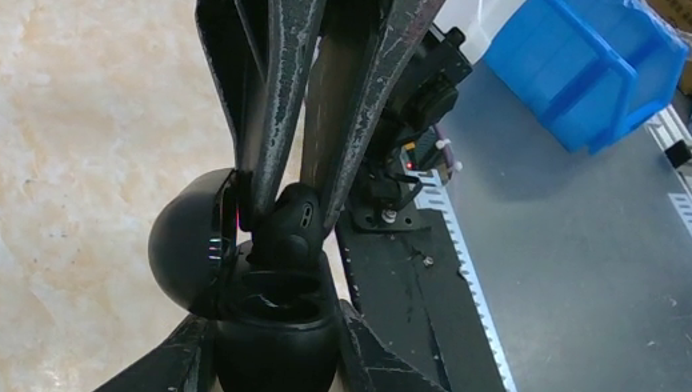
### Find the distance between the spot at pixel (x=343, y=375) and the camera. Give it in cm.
Its depth is about 9.6 cm.

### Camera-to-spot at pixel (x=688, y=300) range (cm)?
Depth: 65.5 cm.

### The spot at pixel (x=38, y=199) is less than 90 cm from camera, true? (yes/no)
yes

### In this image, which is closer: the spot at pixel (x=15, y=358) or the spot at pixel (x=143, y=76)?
That's the spot at pixel (x=15, y=358).

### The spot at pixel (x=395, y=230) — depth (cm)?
The camera is 52.2 cm from the spot at pixel (x=395, y=230).

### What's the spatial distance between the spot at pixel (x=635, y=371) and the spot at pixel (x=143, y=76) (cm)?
Around 52.7 cm.

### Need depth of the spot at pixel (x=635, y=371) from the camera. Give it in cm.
It's about 55.7 cm away.

